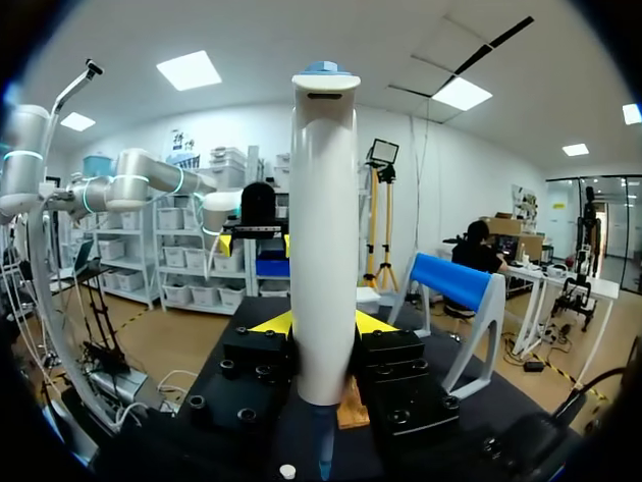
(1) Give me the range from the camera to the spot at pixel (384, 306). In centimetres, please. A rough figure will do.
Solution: 81
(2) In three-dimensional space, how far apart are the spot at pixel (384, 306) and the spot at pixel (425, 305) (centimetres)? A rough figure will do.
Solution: 28
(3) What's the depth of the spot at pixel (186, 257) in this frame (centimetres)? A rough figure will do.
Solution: 196
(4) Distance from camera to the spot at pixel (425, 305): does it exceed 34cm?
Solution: Yes.
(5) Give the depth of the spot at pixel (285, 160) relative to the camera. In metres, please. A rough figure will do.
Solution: 2.04
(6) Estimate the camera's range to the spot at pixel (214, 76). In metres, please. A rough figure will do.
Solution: 1.57
